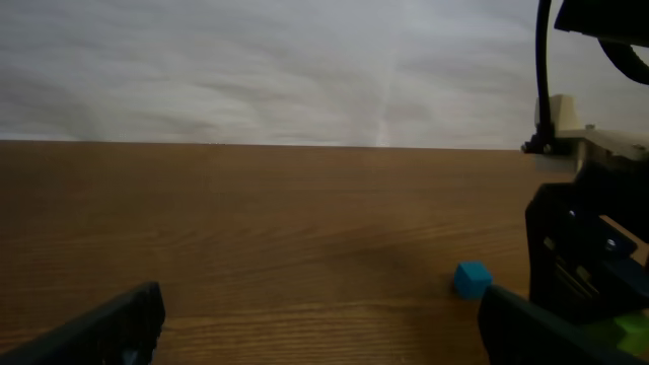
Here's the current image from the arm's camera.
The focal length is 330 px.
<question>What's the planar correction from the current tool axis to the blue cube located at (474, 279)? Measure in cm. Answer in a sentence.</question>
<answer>To center the blue cube located at (474, 279) on the tool axis, the gripper moves 14.6 cm to the right and 16.0 cm down.</answer>
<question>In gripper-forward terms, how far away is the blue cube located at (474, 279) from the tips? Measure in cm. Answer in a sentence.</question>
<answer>Ignoring sideways offset, the blue cube located at (474, 279) is ahead of the fingertips along the gripper's axis by 19.2 cm.</answer>
